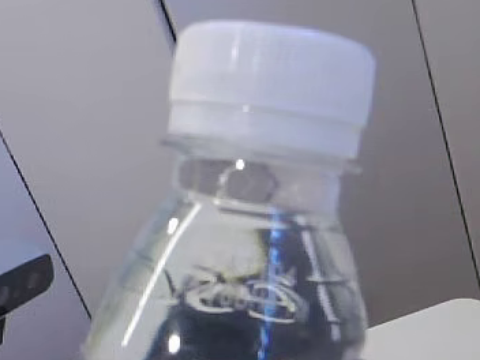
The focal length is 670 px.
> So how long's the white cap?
31 mm.
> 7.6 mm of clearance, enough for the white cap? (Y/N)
N.
